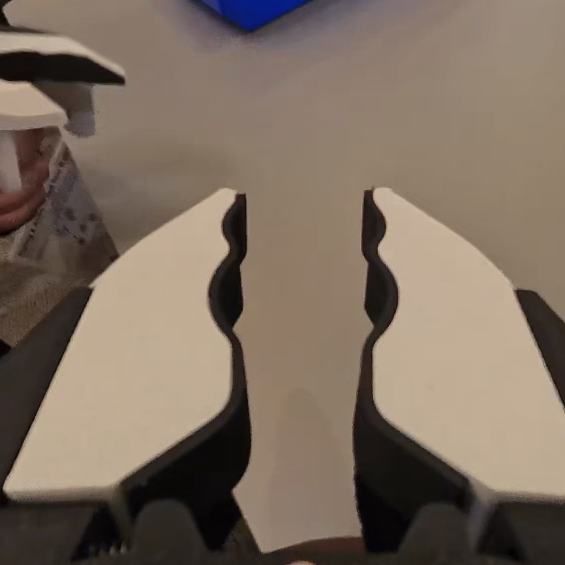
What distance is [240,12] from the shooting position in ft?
1.365

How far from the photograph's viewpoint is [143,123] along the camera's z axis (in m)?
0.396

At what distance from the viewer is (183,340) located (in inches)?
3.32

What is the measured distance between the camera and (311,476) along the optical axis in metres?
0.205

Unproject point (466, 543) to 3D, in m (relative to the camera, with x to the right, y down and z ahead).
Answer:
(0.020, 0.028, 0.059)

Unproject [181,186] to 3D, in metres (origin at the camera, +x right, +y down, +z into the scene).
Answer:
(-0.064, -0.063, 0.336)

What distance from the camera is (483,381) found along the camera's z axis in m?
0.076

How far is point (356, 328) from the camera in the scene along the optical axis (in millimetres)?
236

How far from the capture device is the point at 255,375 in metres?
0.238

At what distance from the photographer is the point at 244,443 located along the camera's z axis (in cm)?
8.0

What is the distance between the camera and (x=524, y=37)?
1.073 ft
